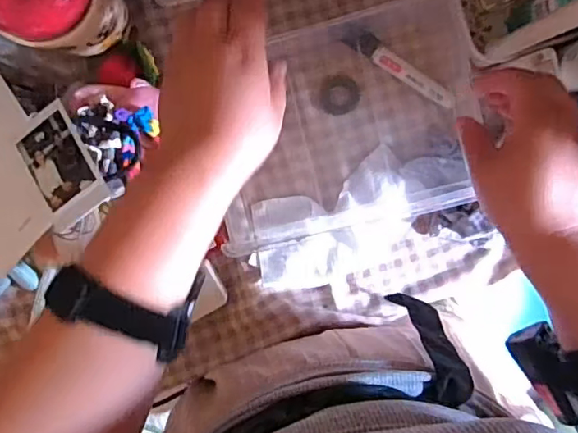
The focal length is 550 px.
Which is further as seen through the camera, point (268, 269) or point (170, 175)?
point (268, 269)

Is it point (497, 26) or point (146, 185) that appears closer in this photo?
point (146, 185)

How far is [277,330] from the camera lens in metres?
0.513

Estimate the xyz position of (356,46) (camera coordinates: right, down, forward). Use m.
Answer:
(0.062, -0.155, 0.502)

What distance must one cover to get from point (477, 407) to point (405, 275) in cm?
17.6

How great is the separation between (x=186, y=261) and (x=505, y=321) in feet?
1.395

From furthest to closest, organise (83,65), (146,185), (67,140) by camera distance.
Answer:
(83,65) → (67,140) → (146,185)

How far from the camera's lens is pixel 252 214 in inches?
20.16

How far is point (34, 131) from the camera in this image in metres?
0.411

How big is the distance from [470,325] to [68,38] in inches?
19.77

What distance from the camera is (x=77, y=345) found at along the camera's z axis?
0.949 feet

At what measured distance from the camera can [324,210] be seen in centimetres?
50.9

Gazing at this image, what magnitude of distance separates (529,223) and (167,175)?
233 mm

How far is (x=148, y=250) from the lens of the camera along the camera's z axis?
1.014ft

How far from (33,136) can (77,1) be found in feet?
0.355

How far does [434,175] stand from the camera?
506 mm

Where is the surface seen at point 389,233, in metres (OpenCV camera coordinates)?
(0.093, 0.016, 0.512)

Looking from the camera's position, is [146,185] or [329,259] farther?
[329,259]

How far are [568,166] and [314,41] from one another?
24.5cm

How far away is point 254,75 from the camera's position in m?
0.341

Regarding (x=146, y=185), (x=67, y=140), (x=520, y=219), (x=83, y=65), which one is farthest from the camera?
(x=83, y=65)

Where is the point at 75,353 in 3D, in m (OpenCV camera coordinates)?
(-0.111, 0.072, 0.288)

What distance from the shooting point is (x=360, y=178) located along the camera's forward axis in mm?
511
